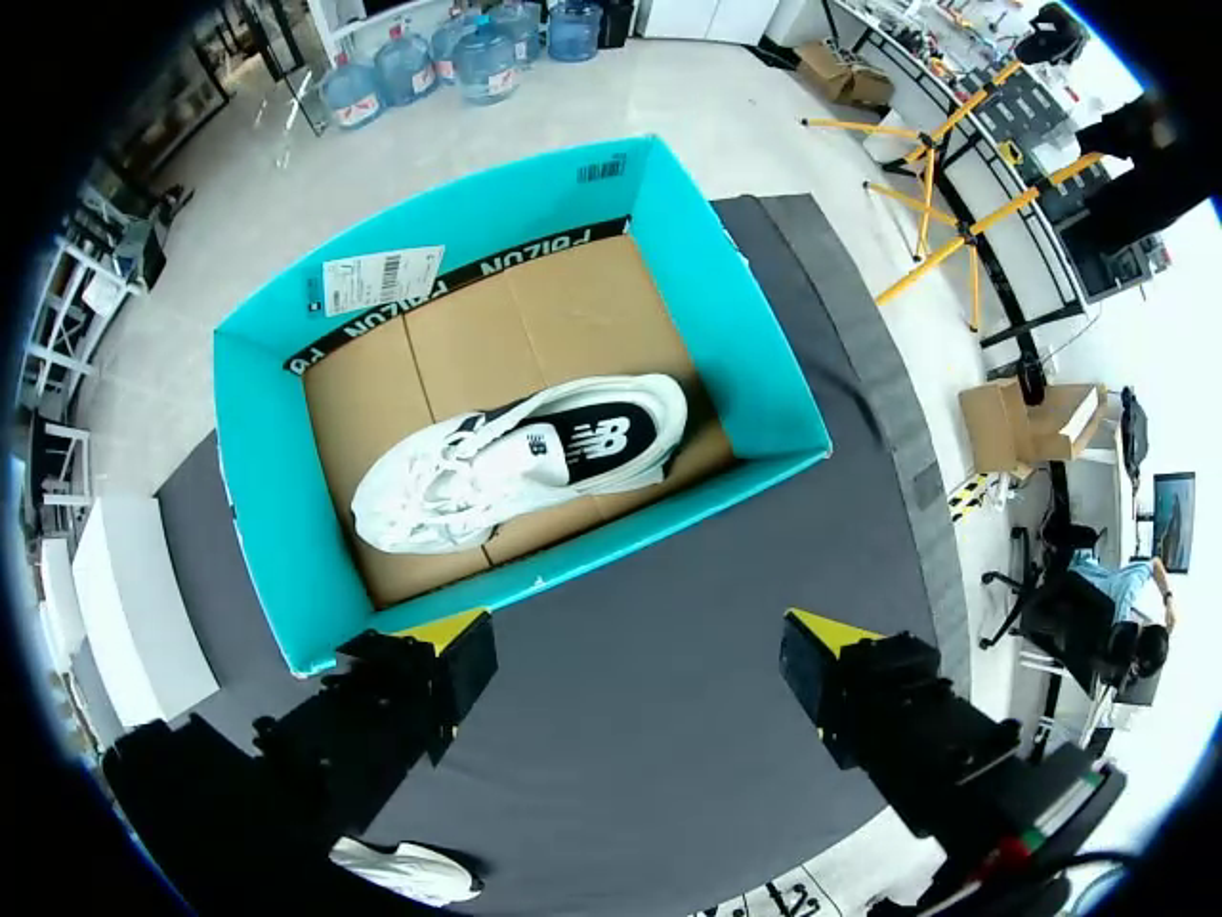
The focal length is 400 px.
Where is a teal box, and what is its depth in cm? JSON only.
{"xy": [493, 218], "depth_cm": 27.0}
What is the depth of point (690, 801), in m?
0.361
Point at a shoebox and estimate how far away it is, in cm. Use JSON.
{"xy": [587, 262], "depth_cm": 37.2}
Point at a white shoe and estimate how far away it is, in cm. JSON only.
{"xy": [600, 434], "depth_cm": 31.9}
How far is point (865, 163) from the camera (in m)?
1.452
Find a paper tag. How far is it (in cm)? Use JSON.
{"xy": [367, 281], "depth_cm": 25.6}
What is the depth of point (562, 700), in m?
0.349
